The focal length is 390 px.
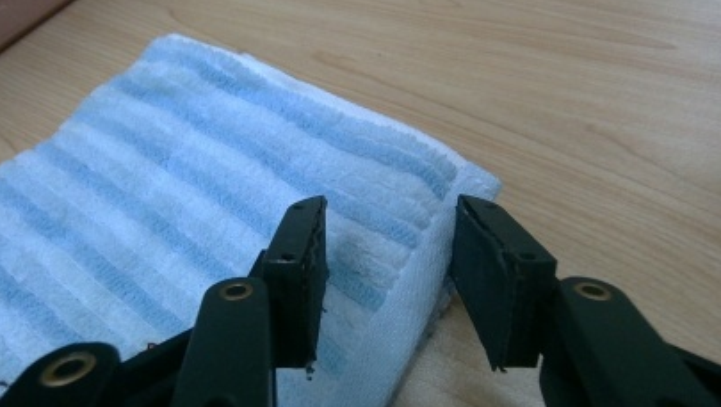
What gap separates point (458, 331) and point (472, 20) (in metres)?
0.142

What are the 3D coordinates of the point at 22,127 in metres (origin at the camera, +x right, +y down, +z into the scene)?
(-0.146, -0.033, 0.165)

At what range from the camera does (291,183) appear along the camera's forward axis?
4.77 inches

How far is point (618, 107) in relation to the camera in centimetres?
14.6

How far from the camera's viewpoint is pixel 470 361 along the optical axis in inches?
4.13

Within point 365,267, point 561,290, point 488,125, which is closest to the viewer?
point 561,290

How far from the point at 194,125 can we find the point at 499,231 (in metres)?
0.110

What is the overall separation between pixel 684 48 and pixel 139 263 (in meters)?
0.219

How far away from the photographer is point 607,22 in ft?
0.563

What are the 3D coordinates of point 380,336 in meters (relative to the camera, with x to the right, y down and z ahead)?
(0.005, 0.032, 0.092)

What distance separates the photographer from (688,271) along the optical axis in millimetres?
113

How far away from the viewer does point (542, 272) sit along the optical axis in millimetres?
65

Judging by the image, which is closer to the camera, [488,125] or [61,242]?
[61,242]

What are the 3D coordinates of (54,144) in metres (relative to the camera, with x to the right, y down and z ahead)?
(-0.106, -0.020, 0.133)

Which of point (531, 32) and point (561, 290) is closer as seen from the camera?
point (561, 290)

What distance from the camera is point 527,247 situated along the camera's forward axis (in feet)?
0.226

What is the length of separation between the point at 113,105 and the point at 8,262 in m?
0.062

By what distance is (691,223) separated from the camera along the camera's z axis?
12.1 cm

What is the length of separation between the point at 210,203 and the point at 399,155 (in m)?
0.060

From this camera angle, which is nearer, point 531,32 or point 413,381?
point 413,381

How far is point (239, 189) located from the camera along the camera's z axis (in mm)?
121

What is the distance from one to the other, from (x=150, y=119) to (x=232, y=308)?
10.4 centimetres

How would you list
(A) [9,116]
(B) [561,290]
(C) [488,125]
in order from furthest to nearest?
(A) [9,116]
(C) [488,125]
(B) [561,290]
